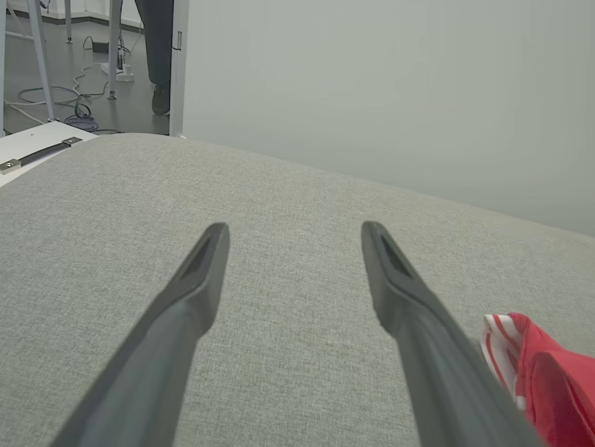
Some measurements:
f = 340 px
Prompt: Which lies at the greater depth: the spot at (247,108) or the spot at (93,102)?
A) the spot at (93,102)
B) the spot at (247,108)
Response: A)

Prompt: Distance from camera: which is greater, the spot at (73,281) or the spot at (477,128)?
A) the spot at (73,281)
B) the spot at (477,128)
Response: B)

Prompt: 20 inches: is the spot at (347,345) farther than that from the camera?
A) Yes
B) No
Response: B)

